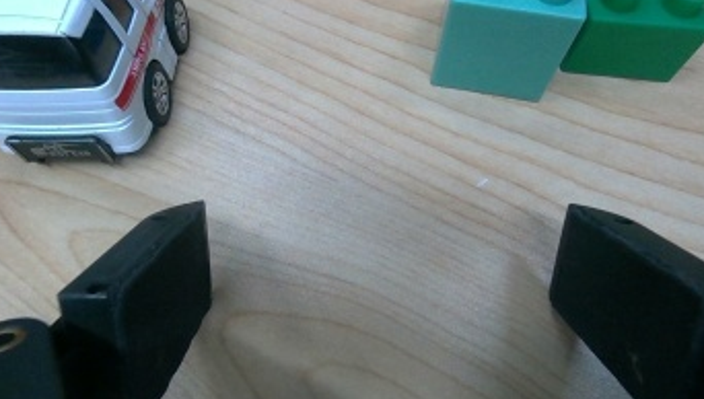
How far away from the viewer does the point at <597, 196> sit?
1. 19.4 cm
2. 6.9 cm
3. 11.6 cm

3

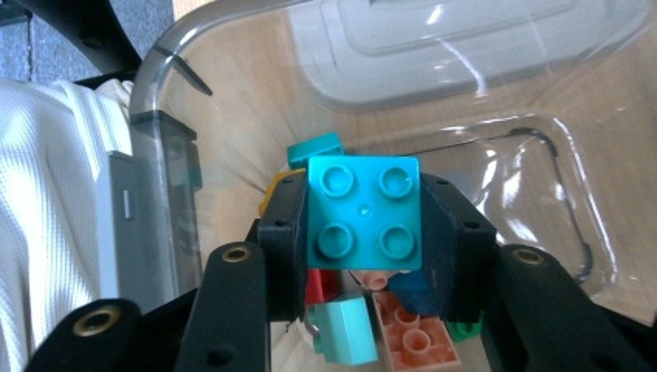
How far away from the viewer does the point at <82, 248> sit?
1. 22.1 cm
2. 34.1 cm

1

